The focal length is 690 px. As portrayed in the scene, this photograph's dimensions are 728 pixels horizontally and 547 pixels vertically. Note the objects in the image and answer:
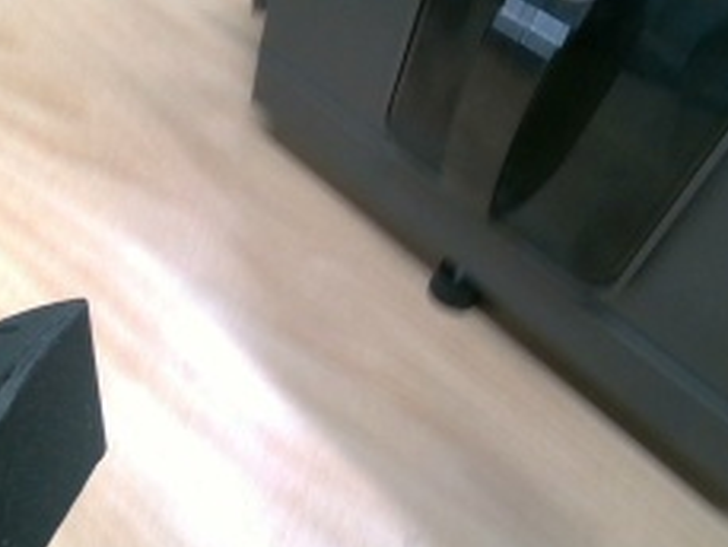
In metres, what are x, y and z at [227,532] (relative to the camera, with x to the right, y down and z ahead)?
(-0.029, 0.055, 0.145)

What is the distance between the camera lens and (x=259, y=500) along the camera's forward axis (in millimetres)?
151

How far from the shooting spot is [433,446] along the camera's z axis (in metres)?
0.170

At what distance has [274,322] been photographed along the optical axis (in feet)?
0.615

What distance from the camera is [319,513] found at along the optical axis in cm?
15.2

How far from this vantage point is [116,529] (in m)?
0.140

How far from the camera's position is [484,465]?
0.553 feet

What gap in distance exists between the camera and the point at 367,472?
0.529ft

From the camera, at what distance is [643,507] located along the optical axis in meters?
0.168

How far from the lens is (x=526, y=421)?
18.0 cm

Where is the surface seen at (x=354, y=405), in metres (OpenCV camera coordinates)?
(-0.002, 0.033, 0.174)
